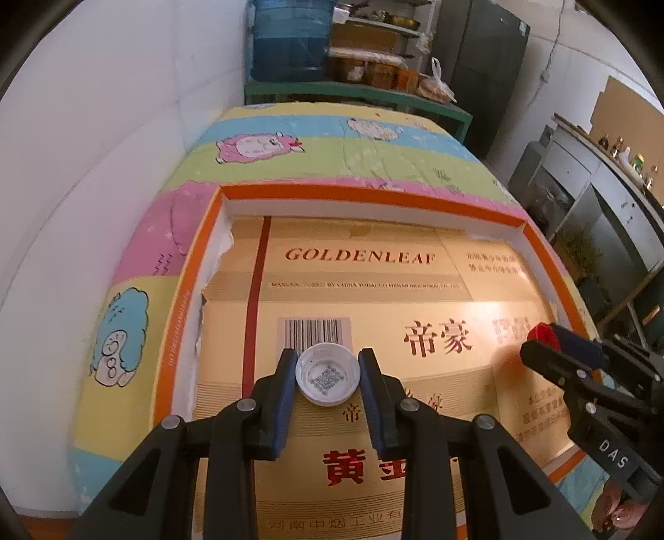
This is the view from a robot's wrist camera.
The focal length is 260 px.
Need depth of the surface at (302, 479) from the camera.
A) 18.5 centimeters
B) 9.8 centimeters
B)
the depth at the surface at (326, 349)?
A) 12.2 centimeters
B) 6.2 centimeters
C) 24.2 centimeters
A)
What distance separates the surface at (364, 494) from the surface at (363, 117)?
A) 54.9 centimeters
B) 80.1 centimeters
A)
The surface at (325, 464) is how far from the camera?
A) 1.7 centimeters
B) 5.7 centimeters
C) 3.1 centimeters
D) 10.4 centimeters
D)
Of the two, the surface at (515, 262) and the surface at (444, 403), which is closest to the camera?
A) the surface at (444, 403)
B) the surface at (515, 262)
A)
